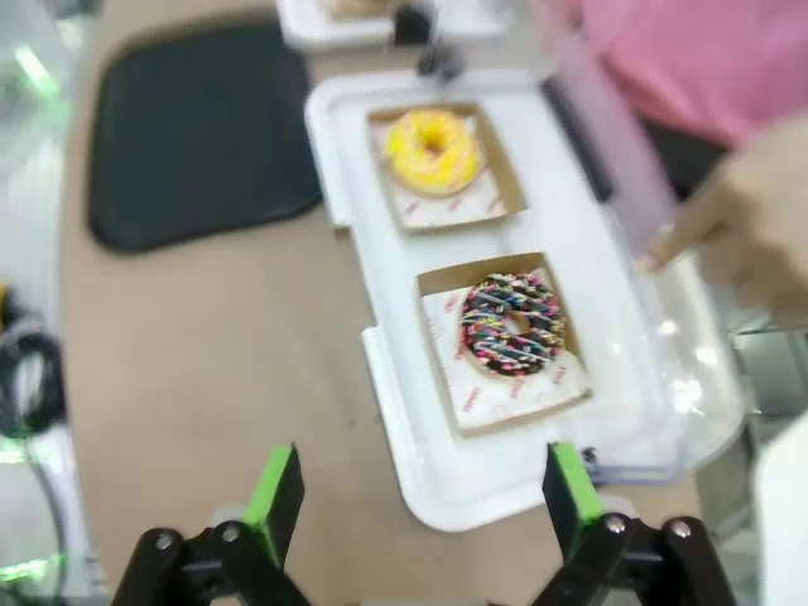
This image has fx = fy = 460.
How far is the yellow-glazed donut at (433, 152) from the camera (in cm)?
45.5
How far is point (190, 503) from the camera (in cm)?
33.2
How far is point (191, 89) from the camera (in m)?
0.455
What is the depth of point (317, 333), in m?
0.391
